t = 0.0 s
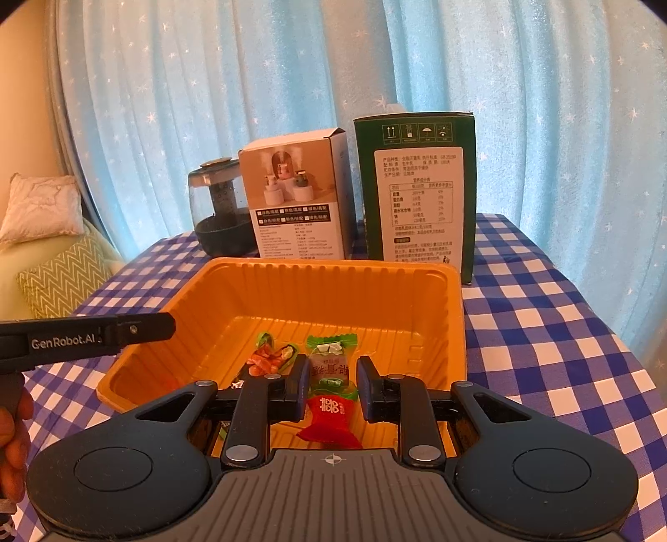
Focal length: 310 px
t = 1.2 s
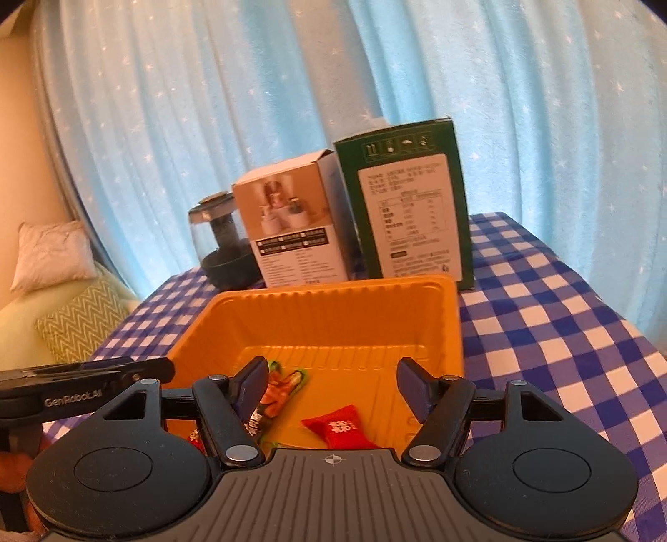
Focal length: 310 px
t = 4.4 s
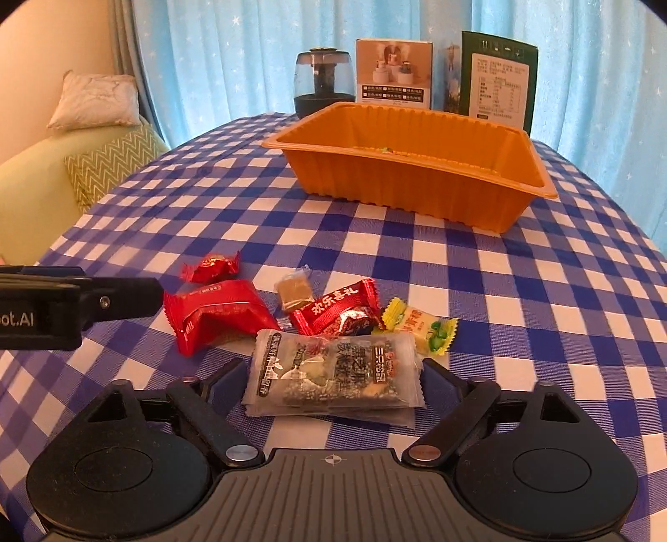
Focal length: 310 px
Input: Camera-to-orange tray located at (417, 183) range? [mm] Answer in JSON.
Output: {"estimate_mm": 252}
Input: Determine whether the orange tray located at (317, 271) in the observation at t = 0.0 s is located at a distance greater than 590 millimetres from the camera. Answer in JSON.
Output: {"estimate": false}
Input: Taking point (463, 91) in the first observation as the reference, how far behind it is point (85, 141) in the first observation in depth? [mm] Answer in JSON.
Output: {"estimate_mm": 435}
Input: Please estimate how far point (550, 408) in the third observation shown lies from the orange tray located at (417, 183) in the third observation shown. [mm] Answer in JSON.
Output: {"estimate_mm": 222}
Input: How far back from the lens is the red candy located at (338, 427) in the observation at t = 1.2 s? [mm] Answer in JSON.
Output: {"estimate_mm": 215}
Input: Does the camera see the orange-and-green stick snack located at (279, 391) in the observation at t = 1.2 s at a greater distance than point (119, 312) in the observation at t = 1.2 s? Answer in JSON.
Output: {"estimate": false}
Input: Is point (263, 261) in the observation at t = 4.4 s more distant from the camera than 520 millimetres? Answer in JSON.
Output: {"estimate": false}
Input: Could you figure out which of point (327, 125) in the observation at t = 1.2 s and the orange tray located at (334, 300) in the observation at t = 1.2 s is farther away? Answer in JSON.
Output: {"estimate": "point (327, 125) in the observation at t = 1.2 s"}
